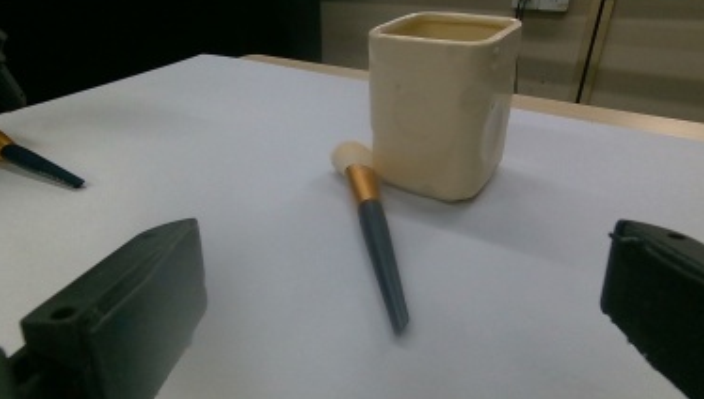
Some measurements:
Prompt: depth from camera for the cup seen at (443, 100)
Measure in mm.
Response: 239 millimetres.

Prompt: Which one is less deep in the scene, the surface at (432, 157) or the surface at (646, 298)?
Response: The surface at (646, 298).

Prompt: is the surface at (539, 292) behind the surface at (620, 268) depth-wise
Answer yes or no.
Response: Yes.

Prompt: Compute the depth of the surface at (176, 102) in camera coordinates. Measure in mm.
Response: 495 millimetres.

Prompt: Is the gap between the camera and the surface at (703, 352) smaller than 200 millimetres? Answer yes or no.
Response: Yes.

